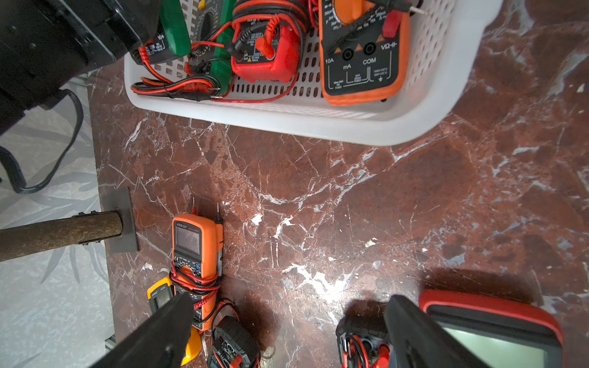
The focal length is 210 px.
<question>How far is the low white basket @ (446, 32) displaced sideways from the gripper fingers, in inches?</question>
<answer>right: 3.4 in</answer>
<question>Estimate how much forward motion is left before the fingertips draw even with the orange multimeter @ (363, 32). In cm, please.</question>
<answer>15.7 cm</answer>
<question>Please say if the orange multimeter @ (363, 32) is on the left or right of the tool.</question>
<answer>right</answer>
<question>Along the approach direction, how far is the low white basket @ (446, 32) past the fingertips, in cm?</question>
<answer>7.3 cm</answer>
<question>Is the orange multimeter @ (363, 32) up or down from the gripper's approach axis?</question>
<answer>up</answer>
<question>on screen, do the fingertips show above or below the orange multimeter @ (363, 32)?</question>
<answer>below</answer>
